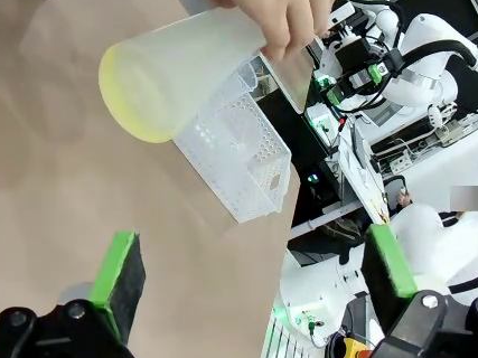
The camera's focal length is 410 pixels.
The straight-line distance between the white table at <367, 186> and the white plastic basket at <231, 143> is one hundred fifty-eight centimetres.
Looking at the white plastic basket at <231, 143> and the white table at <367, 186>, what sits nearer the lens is the white plastic basket.
